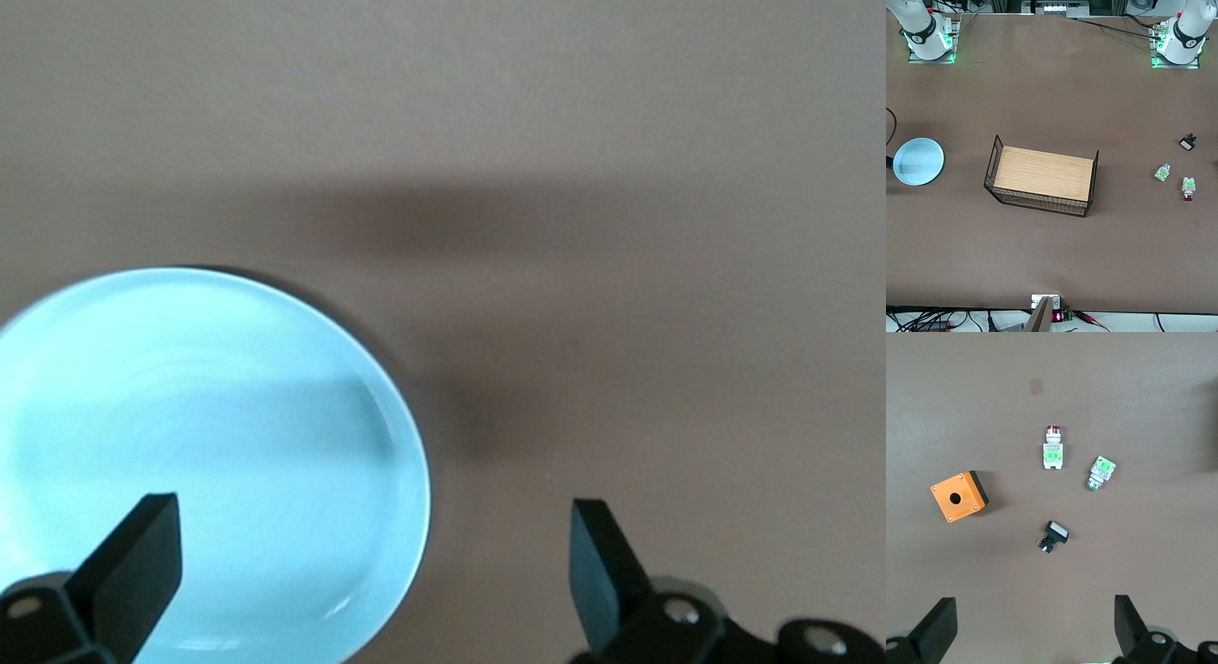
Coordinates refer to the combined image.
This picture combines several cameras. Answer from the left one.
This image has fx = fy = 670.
**Question:** how far to the plate at (182,461) from the fingertips
In millimeters, please. Answer in JSON.
**Answer:** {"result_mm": 135}

